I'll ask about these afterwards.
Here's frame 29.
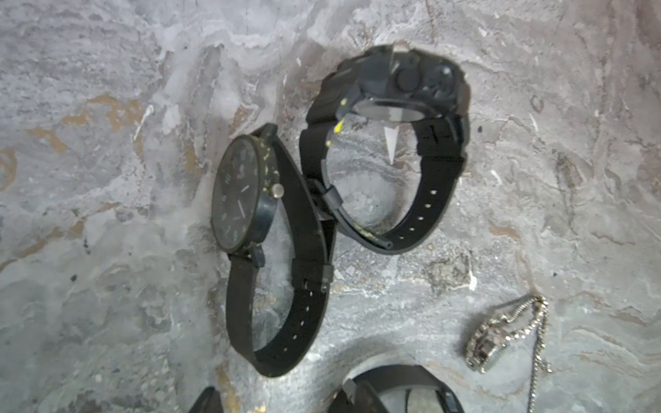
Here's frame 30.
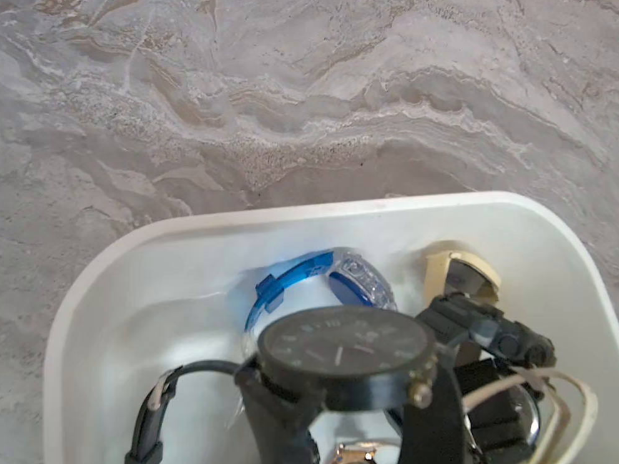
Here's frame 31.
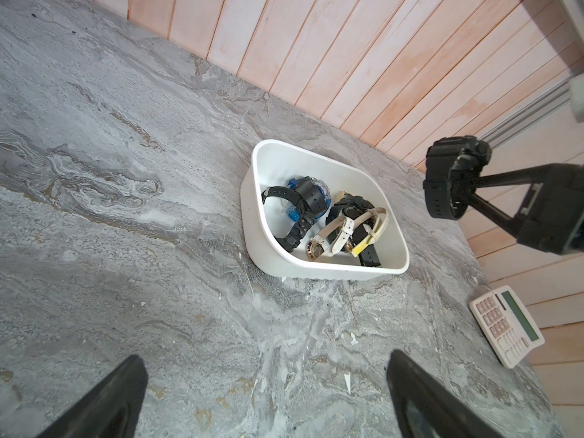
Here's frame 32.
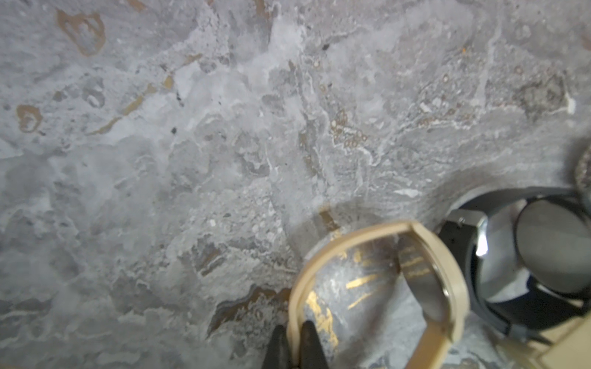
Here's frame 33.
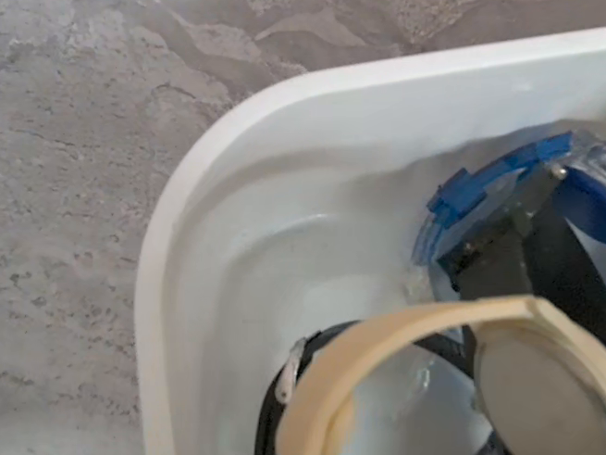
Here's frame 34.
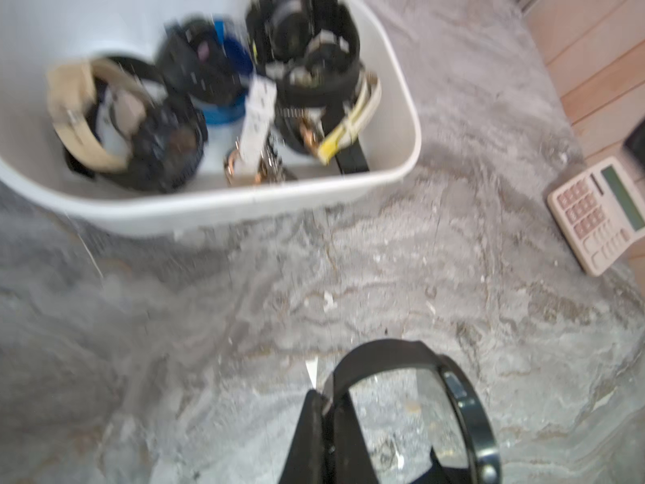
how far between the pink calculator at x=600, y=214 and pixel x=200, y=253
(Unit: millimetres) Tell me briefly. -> Around 498 mm, point to point.
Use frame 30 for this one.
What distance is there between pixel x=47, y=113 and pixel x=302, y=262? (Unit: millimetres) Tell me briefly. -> Straight line: 152 mm.
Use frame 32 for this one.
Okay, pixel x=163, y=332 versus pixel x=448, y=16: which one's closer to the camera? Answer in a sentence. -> I'd say pixel x=163, y=332.
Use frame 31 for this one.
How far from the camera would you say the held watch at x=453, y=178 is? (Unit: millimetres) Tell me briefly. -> Close to 258 mm.
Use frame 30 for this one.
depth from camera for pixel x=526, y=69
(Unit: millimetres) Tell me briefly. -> Looks like 343 mm.
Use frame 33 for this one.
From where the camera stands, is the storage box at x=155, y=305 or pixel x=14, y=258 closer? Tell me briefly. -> Should be the storage box at x=155, y=305.
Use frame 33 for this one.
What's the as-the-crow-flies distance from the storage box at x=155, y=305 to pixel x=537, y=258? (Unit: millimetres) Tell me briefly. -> Around 92 mm, point to point.
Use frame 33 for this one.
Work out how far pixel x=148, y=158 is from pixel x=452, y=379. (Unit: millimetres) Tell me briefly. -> Straight line: 111 mm.
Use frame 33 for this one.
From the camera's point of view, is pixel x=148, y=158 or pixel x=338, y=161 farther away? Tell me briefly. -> Farther: pixel x=148, y=158
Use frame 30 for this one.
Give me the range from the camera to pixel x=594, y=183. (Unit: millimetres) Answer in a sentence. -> I'd say 329 mm.
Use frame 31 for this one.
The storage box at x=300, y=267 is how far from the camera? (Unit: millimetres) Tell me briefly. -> Close to 244 mm.
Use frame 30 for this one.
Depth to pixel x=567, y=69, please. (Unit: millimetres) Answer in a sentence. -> I'd say 359 mm.
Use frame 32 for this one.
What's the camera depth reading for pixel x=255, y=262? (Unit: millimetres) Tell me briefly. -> Looks like 97 mm.
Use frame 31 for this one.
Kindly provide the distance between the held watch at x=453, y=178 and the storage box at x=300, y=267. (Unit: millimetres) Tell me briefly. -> Around 170 mm, point to point.
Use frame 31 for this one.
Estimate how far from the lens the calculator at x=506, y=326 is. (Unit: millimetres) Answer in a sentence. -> I'd say 531 mm.
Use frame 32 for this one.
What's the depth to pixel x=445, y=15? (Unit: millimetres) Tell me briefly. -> Around 121 mm.
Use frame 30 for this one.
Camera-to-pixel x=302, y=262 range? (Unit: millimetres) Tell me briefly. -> Depth: 194 mm.
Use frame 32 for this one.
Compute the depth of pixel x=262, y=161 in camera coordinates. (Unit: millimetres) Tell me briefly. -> Somewhere near 99 mm.
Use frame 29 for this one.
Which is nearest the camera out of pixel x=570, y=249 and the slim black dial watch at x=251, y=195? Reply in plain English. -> The slim black dial watch at x=251, y=195, by the look of it.
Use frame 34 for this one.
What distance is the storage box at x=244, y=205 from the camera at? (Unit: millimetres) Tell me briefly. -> Somewhere near 149 mm.
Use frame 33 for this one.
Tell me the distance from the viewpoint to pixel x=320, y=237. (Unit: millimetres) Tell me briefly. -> About 187 mm.
